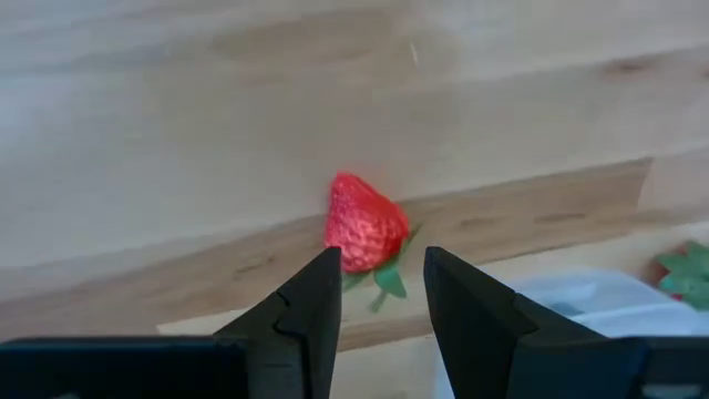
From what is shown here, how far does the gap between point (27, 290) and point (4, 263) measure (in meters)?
0.015

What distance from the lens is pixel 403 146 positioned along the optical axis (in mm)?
134

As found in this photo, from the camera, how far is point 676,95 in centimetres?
13.9

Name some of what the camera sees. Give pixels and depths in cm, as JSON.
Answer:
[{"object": "red strawberry", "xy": [363, 225], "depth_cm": 12.6}]

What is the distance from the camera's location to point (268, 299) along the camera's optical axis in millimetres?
71

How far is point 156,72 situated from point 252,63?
0.029 metres

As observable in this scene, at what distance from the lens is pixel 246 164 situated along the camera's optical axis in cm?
12.9

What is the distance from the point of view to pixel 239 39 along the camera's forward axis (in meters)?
0.108

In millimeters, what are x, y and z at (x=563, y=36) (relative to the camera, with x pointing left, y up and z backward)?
(-70, 57, -121)

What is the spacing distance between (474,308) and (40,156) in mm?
140

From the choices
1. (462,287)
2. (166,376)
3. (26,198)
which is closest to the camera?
(166,376)

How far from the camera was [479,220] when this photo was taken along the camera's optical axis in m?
0.157

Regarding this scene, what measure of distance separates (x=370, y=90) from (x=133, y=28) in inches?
2.86

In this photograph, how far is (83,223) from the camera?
131mm

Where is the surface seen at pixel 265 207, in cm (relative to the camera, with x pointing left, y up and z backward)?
(3.6, -0.2, -13.9)

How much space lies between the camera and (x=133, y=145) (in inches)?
4.70

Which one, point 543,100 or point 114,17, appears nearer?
point 114,17
